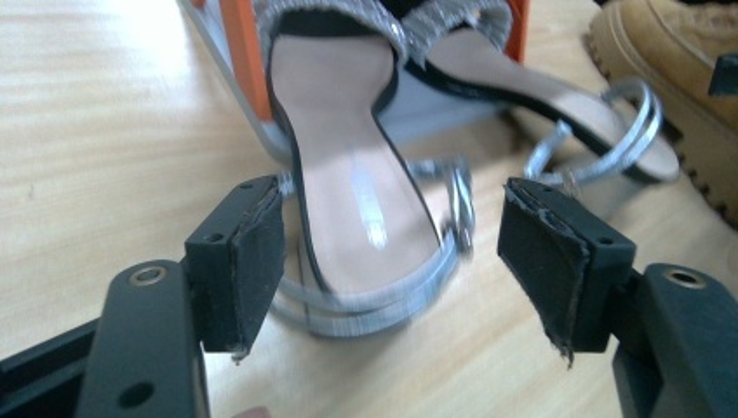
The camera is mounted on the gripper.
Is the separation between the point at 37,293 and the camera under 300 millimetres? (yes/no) yes
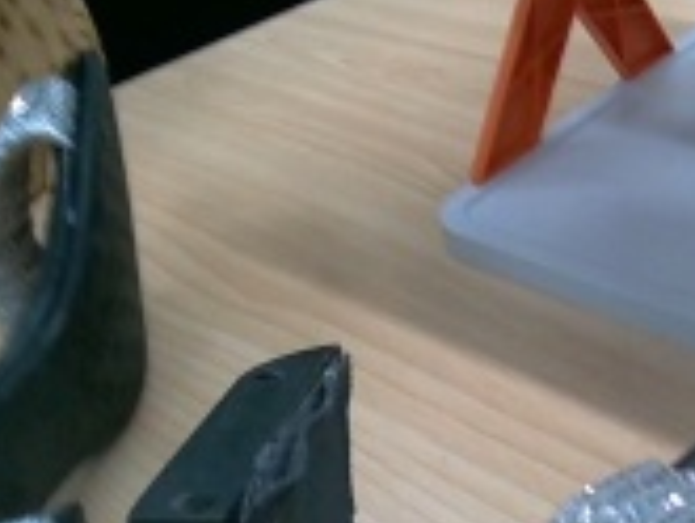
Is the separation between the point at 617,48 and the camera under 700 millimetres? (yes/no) yes
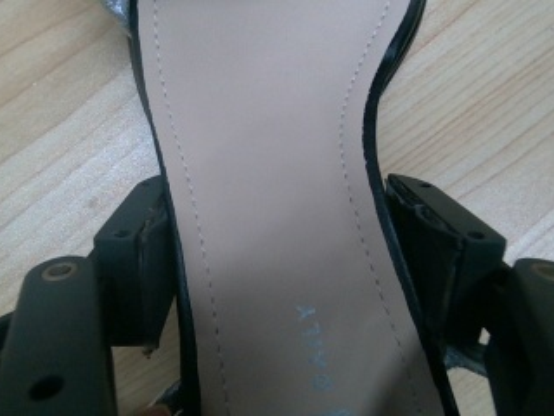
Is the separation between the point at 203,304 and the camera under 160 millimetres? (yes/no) yes
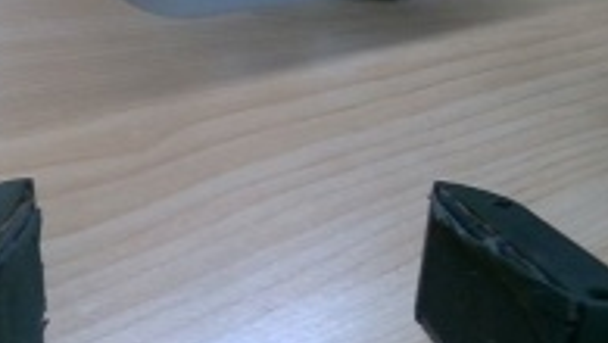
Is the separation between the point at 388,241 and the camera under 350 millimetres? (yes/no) yes
